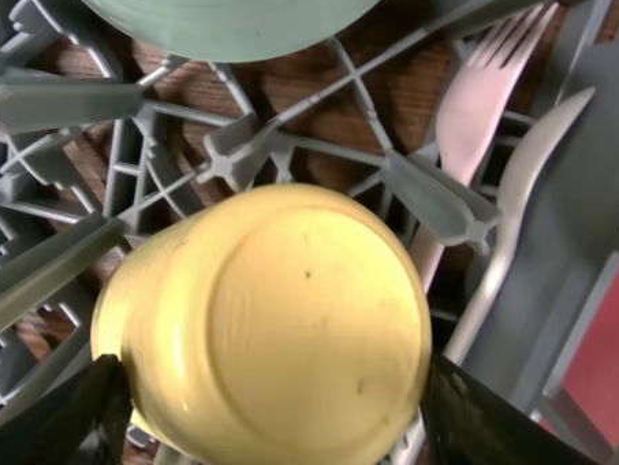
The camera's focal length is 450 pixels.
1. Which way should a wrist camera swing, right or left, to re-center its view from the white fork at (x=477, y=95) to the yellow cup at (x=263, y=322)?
left
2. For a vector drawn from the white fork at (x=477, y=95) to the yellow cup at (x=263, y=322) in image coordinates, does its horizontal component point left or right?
left
